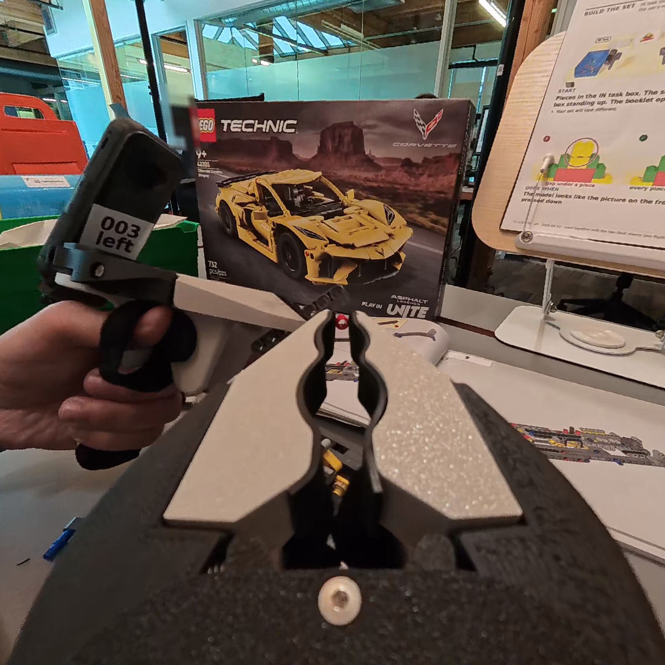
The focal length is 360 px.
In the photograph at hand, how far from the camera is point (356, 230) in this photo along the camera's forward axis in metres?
0.483

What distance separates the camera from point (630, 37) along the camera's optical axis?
36.5cm

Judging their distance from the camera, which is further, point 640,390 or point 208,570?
point 640,390

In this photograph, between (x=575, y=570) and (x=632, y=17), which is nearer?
(x=575, y=570)

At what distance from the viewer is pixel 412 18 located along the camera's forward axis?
4250 millimetres

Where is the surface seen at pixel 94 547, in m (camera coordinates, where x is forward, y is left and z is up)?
(0.059, 0.039, -0.036)

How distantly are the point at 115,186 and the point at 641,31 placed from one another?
1.634 feet

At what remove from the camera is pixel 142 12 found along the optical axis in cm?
243.9

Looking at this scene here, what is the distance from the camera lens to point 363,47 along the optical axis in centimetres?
466.4

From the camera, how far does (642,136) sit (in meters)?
0.352

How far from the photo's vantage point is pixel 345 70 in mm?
4641

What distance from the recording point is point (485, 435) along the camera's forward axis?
77 mm

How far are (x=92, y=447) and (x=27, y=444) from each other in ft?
0.143

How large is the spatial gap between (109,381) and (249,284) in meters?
0.424

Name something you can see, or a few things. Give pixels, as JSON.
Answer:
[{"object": "tiny red peg", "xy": [341, 322]}]

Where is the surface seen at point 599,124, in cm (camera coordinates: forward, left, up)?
(37.4, -27.6, 21.1)

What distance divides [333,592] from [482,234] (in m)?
0.456
